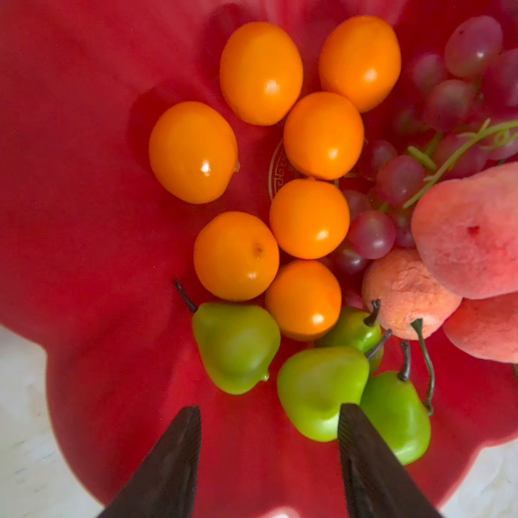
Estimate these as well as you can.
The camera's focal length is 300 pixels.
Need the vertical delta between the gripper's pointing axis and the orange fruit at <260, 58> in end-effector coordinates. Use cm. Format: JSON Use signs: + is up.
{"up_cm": 9.8}
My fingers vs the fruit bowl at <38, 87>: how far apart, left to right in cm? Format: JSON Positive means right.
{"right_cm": -6.0}
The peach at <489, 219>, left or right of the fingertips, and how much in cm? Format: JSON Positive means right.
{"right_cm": 6.9}
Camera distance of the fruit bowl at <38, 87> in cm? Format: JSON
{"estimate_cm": 7.9}
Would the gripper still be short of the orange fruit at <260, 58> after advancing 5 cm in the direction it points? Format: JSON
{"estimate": true}
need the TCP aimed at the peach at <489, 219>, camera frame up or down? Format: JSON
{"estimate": "up"}
